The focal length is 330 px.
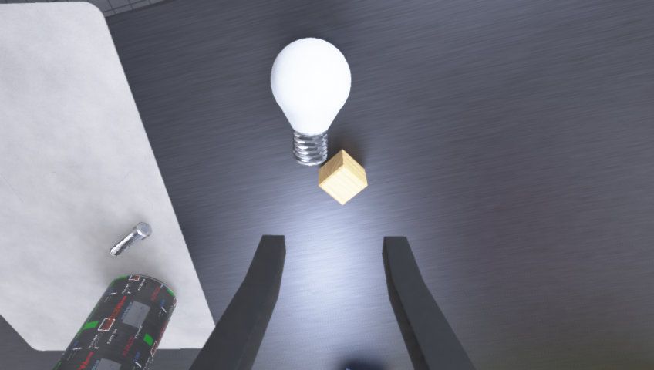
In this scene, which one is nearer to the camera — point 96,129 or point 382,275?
point 96,129

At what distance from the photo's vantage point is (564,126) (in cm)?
26.5

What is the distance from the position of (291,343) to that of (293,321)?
0.05 metres

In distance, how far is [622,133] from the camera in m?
0.27

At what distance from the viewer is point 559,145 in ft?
0.90

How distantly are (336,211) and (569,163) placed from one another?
0.21 meters

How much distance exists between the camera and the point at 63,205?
308mm

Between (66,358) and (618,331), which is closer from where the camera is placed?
(66,358)

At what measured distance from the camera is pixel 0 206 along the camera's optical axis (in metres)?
0.31

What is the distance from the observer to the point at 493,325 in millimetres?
417

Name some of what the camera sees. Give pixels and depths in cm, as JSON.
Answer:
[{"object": "block", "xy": [342, 177], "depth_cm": 25.9}, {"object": "bulb", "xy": [310, 93], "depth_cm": 19.7}, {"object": "can", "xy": [122, 327], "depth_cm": 31.0}, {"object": "bolt", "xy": [129, 239], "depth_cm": 31.5}]

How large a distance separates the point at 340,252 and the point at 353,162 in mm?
113

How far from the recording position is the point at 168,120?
0.26m

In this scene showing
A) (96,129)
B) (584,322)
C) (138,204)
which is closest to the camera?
(96,129)

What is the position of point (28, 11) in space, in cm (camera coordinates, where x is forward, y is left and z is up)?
(21.8, 19.6, 11.4)

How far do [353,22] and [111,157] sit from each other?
22.5cm

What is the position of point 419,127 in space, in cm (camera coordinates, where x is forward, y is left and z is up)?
(26.6, -7.4, 4.6)

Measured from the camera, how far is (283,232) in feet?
1.08
